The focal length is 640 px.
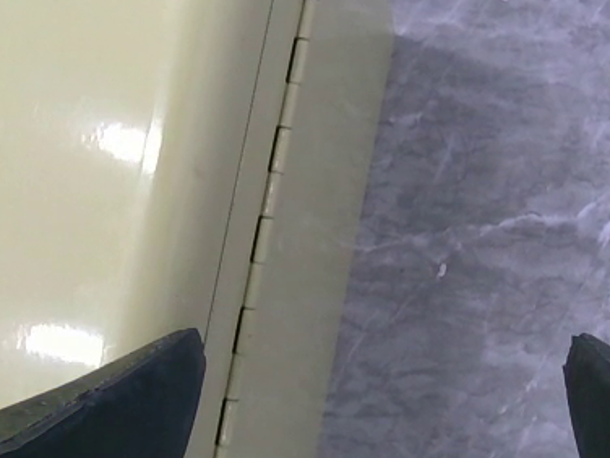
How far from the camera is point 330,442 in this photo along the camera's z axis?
0.337 metres

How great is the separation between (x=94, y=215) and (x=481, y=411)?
0.237 metres

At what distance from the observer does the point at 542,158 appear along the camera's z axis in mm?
329

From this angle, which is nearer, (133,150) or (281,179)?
(133,150)

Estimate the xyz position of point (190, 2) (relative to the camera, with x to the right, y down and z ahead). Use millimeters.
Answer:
(-26, -53, 158)

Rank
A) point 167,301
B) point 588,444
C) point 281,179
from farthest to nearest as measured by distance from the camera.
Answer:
point 281,179
point 167,301
point 588,444

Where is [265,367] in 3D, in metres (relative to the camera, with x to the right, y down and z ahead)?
(-0.012, 0.042, 0.195)

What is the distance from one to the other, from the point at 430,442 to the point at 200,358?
0.210 metres

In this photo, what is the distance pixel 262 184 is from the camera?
0.174 meters

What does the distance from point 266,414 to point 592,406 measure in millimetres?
116

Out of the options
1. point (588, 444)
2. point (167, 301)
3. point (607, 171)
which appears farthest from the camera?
point (607, 171)

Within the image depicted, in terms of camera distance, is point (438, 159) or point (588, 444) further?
point (438, 159)

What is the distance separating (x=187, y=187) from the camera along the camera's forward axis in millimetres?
156

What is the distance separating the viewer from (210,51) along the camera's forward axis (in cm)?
15.8

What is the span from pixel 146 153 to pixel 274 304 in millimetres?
62

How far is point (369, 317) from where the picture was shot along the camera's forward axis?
0.339 metres

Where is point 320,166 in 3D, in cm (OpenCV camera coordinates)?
(0.6, -2.1, 22.5)

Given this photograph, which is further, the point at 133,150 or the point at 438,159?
the point at 438,159

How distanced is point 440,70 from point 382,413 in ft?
0.615

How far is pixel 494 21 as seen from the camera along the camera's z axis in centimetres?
34.2

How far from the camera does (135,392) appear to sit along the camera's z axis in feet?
0.392

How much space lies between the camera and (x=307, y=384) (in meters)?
0.275

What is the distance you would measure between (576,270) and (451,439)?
11.1 cm
